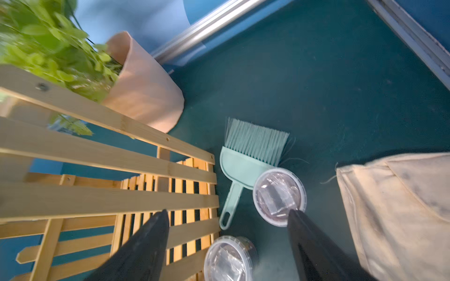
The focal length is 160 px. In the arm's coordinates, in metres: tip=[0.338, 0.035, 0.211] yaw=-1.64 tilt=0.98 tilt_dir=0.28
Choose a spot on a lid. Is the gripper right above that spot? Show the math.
Lid: pixel (279, 189)
Going straight down, the gripper lands at: (274, 215)
Offset right in the image ≈ 0.011 m
Offset up in the image ≈ 0.030 m
Image right, in the arm's axes = (cos(yaw), sin(yaw)) = (cos(-1.64), sin(-1.64)) = (-0.069, -0.998)
Image up, in the arm's axes = (-sin(yaw), cos(yaw)) = (0.998, -0.069)
Move = offset right · image right + offset up · image up = 0.011 · (-0.069, -0.998) + 0.030 · (0.998, -0.069) = (0.029, -0.013) m
New position = tip + move = (0.338, 0.035) + (0.029, -0.013) = (0.367, 0.022) m
Length of the move = √(0.029² + (-0.013)²) = 0.032 m
Lined up (within 0.02 m)? 0.032 ≥ 0.02, so no
